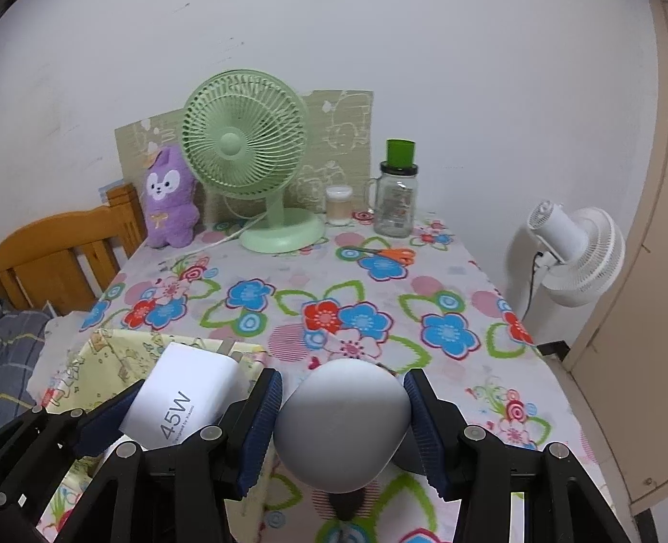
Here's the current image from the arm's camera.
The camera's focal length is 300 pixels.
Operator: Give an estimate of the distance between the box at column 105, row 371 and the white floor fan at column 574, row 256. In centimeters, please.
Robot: 90.9 cm
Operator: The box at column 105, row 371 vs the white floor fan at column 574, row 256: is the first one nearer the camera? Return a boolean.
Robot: true
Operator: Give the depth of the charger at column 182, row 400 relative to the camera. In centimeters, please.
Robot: 10.7 cm
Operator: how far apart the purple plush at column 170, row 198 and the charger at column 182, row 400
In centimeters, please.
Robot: 54.0 cm
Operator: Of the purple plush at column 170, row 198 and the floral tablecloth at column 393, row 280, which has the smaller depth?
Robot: the floral tablecloth
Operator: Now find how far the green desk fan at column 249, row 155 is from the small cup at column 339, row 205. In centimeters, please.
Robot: 24.7 cm
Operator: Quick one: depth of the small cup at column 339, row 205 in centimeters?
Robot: 60.0 cm
